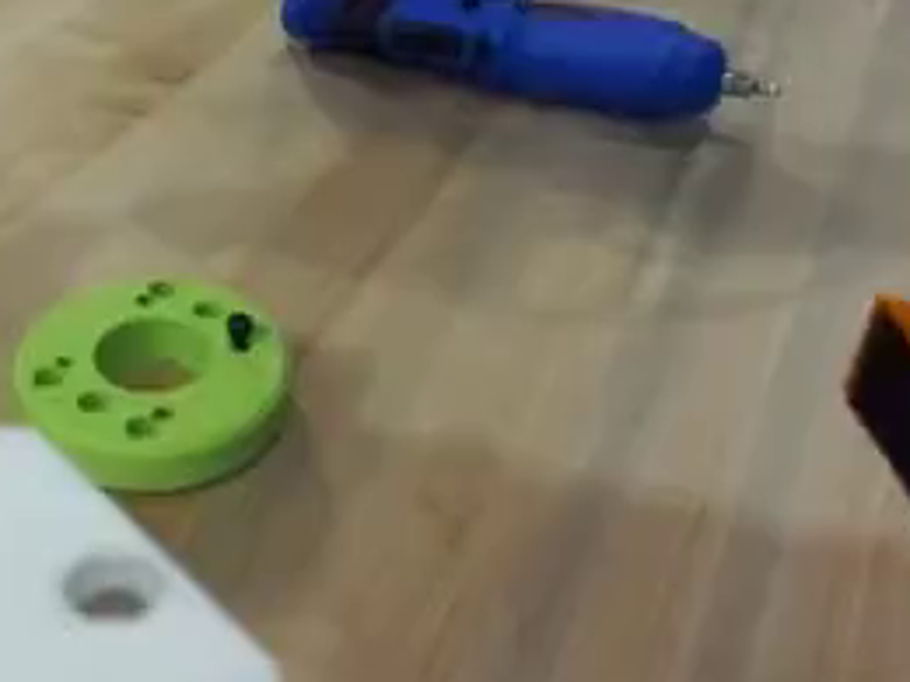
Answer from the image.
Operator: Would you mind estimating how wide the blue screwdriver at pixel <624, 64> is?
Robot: 4.3 centimeters
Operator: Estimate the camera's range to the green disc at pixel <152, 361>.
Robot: 42.7 centimeters
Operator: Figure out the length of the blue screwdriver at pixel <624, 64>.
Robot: 24.0 centimeters
